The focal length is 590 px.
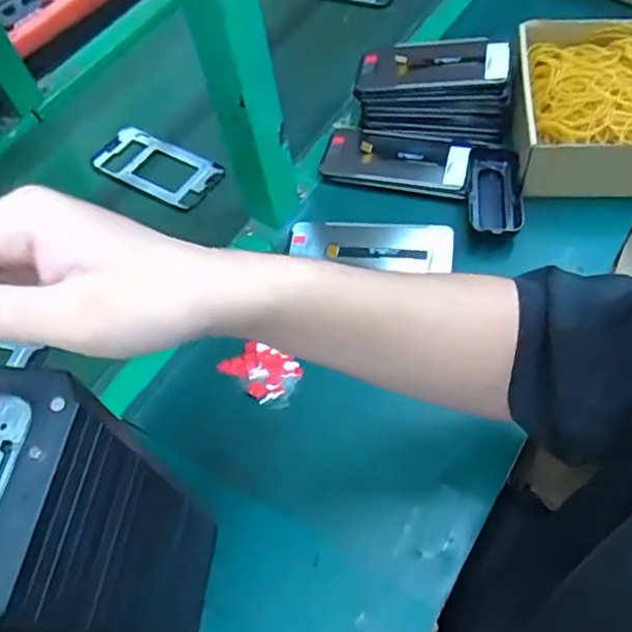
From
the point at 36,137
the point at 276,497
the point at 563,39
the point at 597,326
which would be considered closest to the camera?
the point at 597,326

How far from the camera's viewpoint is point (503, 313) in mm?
349

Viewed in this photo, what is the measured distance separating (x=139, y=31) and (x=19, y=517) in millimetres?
692

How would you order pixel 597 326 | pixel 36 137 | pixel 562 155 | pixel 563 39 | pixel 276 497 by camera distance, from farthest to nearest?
pixel 36 137 → pixel 563 39 → pixel 562 155 → pixel 276 497 → pixel 597 326

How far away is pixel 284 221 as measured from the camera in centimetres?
61.6

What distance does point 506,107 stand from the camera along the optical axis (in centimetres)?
63.2

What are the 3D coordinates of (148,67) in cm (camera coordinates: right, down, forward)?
(-22.3, -33.1, 81.5)

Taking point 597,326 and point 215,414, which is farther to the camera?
point 215,414

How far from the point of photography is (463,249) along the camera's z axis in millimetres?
573

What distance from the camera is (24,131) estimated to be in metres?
0.782

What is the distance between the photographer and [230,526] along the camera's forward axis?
469 mm

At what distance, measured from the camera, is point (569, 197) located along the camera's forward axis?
61.8cm

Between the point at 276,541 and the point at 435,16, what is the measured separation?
75.0 centimetres

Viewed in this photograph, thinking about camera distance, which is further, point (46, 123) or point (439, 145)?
point (46, 123)

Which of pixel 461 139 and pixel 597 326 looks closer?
pixel 597 326

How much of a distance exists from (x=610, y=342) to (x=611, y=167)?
0.345 meters

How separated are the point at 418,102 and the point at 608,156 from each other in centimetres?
20.1

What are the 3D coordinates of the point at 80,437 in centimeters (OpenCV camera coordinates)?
(-10.5, 5.4, 26.6)

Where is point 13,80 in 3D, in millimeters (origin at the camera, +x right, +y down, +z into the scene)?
(-367, -286, 749)

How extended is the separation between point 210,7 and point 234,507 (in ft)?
1.231

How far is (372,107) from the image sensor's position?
25.81 inches

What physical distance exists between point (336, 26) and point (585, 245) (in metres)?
0.525

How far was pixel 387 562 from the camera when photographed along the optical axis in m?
0.446
